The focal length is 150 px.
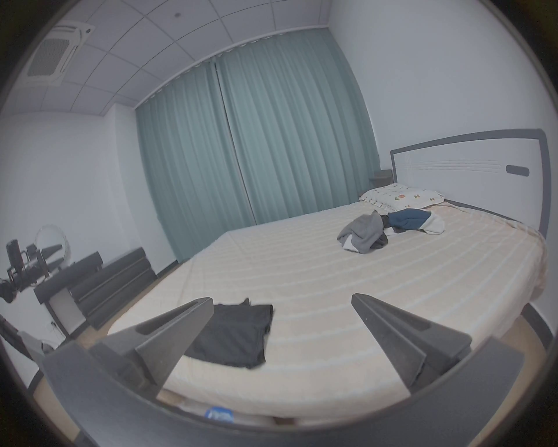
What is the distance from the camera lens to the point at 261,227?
149.5 centimetres

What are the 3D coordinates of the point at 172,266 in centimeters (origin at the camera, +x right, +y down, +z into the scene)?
(-179.7, 71.4, 217.0)

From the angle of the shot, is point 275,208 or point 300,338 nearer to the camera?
point 300,338

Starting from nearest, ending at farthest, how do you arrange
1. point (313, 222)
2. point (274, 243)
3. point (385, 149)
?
point (274, 243) → point (313, 222) → point (385, 149)

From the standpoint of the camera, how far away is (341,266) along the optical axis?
553mm

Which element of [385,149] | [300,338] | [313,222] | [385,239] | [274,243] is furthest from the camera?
[385,149]

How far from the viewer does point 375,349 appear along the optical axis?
223mm

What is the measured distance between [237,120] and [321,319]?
80.55 inches

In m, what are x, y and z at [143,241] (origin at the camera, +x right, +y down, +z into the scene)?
(-2.010, 0.249, 1.753)

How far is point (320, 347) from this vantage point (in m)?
0.278

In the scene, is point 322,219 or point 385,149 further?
point 385,149

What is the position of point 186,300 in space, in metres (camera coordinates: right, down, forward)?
(-0.410, 0.335, 0.557)

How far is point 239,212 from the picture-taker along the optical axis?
1.898 meters

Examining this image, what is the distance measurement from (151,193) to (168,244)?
0.894m

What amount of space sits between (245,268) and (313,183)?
1343mm

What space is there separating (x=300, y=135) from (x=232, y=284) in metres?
1.660

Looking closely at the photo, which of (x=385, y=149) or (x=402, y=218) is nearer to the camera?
(x=402, y=218)

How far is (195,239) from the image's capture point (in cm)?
210.3

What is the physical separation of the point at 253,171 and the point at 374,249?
1558 mm

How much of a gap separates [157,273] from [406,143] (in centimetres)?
348.1

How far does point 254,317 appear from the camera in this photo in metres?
0.402

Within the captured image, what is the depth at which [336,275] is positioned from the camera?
0.512 meters

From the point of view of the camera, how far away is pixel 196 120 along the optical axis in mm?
1615
